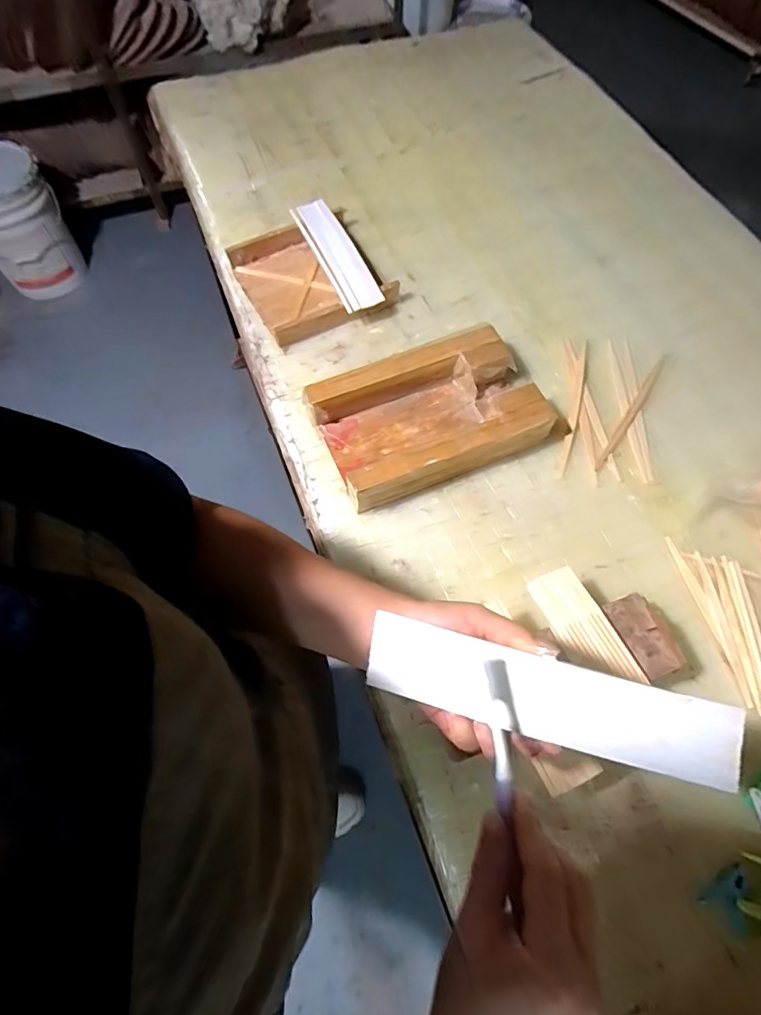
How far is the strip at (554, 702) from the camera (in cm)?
33.2
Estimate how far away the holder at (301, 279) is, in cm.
77.4
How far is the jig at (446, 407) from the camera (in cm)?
65.0
